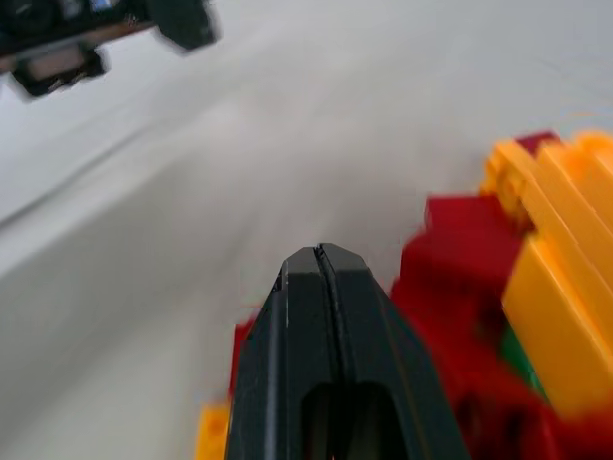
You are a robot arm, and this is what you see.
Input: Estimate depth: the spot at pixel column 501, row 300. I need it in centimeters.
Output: Relative to the camera, the spot at pixel column 501, row 300 sits at a depth of 12.3 centimeters.
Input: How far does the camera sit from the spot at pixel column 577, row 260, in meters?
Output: The spot at pixel column 577, row 260 lies at roughly 0.099 meters from the camera.
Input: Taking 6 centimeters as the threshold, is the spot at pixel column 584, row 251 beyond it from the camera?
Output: Yes.
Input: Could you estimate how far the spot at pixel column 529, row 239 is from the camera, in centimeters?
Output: The spot at pixel column 529, row 239 sits 11.0 centimeters from the camera.
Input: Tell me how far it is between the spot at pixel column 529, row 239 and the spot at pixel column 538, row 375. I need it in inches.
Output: A string stretched from the spot at pixel column 529, row 239 to the spot at pixel column 538, row 375 would measure 1.4 inches.
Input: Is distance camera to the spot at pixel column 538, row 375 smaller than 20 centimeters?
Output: Yes.
